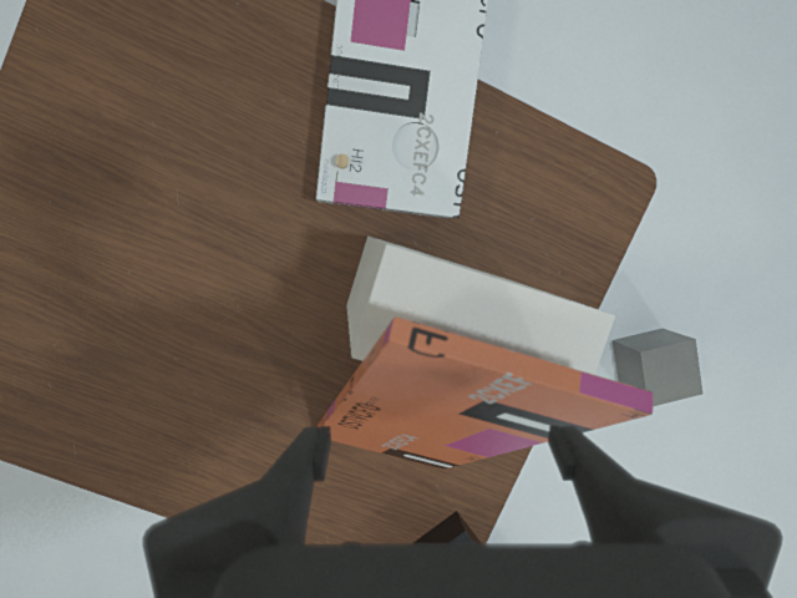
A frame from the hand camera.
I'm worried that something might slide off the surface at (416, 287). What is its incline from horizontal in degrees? 0 deg
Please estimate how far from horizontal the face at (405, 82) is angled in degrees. 0 deg
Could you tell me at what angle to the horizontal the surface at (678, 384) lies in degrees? 0 deg
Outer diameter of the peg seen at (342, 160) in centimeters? 0.7 centimetres
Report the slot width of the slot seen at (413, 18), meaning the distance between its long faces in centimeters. 0.5 centimetres
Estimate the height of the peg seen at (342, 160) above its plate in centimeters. 1.2 centimetres
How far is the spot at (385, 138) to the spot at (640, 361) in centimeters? 20.5 centimetres
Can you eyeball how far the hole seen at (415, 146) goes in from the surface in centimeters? 0.4 centimetres
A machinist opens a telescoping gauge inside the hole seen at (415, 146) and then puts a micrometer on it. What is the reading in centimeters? 2.6 centimetres
